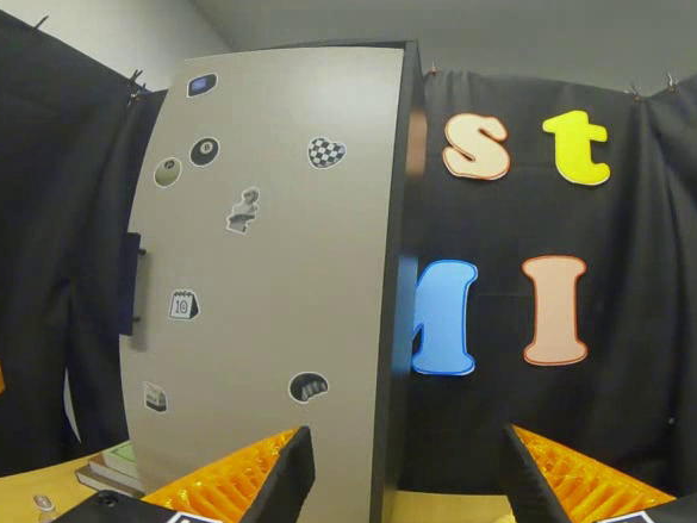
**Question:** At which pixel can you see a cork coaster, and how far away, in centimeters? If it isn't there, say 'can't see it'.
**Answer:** can't see it

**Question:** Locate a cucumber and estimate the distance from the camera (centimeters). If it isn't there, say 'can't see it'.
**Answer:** can't see it

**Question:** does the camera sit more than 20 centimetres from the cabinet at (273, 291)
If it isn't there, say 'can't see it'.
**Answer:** Yep.

